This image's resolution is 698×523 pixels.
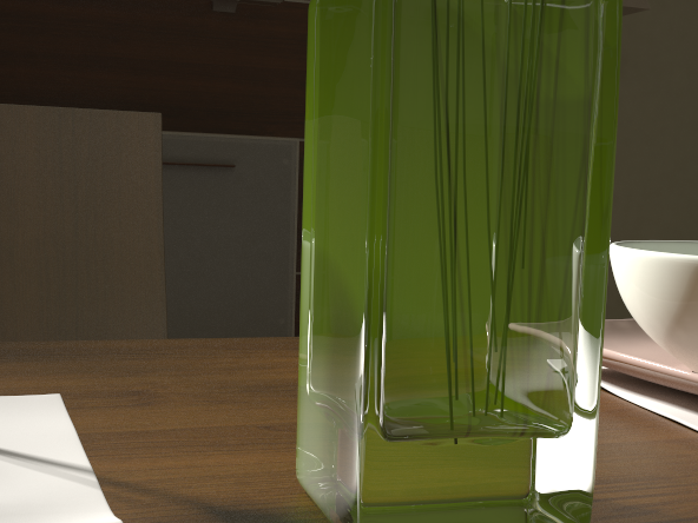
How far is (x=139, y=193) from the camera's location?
4.47 ft

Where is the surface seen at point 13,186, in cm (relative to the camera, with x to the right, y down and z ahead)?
(-41, -9, 132)

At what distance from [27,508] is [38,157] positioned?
92cm

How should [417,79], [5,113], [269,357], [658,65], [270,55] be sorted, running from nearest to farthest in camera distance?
[417,79] < [269,357] < [5,113] < [270,55] < [658,65]

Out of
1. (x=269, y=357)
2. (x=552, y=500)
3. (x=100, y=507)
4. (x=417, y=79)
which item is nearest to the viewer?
(x=417, y=79)

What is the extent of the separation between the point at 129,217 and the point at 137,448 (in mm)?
783

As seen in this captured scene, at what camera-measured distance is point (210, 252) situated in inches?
110

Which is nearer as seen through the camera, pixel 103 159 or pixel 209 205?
pixel 103 159

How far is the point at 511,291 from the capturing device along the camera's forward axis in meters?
0.43

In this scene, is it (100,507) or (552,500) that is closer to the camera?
(552,500)

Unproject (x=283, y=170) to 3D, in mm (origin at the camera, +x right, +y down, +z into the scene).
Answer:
(-173, -244, 2834)

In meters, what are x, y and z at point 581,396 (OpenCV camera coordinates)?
(0.10, 0.06, 0.45)

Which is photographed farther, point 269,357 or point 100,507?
point 269,357

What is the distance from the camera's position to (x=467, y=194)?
1.40 ft

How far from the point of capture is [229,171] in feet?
9.16

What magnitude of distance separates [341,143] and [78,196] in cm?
95

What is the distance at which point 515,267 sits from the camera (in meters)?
0.43

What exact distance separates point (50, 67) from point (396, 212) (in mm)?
2737

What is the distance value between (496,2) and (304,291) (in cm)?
17

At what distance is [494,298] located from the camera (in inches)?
17.1

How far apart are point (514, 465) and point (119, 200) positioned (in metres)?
0.99

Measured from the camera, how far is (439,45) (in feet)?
1.37

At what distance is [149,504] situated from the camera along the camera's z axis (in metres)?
0.50
